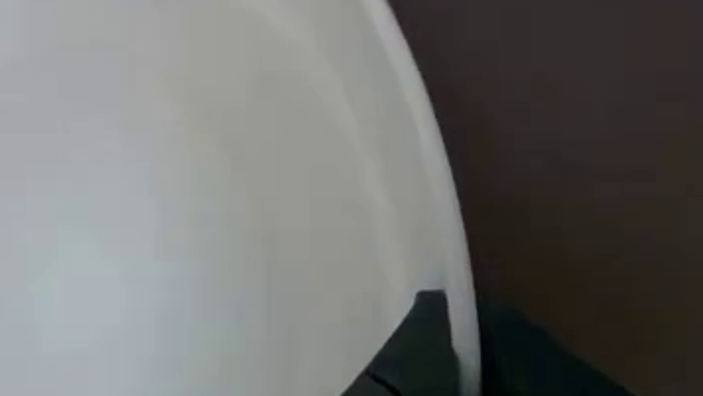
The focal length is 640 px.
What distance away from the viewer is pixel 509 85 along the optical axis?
0.161m

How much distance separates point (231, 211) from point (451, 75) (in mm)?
66

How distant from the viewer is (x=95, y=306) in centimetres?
15.5

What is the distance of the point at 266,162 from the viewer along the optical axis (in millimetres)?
140

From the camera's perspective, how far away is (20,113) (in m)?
0.162

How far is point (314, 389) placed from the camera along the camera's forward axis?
13.3 cm

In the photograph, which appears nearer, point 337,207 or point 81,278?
point 337,207

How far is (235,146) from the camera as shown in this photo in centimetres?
14.4

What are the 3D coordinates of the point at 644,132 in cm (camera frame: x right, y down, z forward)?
(7.3, -1.6, 15.5)

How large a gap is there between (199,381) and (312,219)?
4.6 cm

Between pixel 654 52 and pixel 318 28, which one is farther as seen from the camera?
pixel 654 52

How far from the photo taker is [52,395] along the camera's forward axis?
0.156 m

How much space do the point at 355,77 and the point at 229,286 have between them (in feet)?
0.180

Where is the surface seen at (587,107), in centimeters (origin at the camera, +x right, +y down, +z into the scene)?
(5.9, -2.3, 15.8)

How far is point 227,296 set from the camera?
0.144m

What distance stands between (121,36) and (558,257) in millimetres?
117

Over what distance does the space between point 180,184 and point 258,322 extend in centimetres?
3.7

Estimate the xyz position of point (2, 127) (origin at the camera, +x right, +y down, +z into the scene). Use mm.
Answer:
(-88, -18, 164)

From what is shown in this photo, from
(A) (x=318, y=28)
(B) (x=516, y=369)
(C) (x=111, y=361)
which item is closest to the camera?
(B) (x=516, y=369)

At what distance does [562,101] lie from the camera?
0.521 feet

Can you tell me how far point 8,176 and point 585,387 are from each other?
0.487ft

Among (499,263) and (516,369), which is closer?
(516,369)

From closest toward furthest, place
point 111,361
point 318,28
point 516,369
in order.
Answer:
point 516,369
point 318,28
point 111,361
